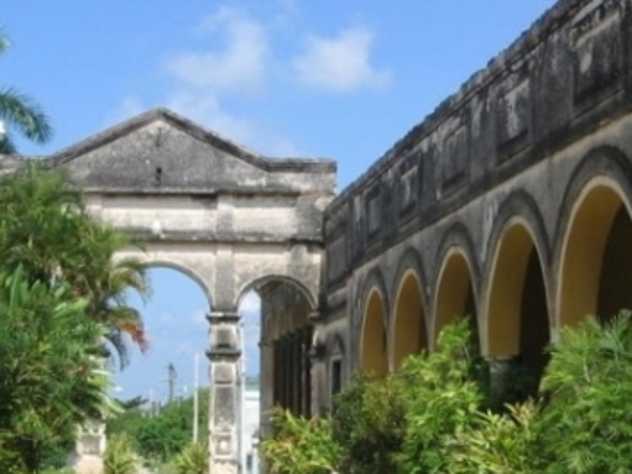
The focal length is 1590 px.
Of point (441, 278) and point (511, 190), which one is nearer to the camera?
point (511, 190)

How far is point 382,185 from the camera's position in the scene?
2326 cm

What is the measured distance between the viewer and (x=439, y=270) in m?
19.3

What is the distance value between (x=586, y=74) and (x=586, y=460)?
13.3 ft

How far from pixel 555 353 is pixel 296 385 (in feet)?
69.9

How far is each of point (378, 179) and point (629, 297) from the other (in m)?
6.82

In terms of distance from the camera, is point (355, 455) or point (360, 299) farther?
point (360, 299)

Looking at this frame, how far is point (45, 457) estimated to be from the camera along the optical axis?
62.9ft

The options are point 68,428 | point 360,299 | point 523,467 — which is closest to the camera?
point 523,467

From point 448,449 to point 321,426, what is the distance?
8871mm

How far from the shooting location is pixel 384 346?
24.6 metres

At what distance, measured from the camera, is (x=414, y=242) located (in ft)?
68.5

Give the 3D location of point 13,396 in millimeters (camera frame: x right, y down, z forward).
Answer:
(-3412, 1801, 18102)

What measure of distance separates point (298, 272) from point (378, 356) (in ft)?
15.5

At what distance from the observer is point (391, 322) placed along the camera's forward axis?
22.3 metres

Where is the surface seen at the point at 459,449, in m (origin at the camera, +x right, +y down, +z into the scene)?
(1.42, 2.12, 15.73)

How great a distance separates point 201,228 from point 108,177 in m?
1.90

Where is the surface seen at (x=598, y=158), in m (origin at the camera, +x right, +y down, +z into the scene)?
(2.41, -0.67, 13.53)

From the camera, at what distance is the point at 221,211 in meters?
29.1

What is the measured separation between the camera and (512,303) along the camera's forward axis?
16.9 m

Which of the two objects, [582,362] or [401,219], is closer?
[582,362]

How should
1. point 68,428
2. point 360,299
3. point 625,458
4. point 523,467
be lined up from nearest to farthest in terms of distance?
point 625,458, point 523,467, point 68,428, point 360,299

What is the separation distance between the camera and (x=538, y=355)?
755 inches
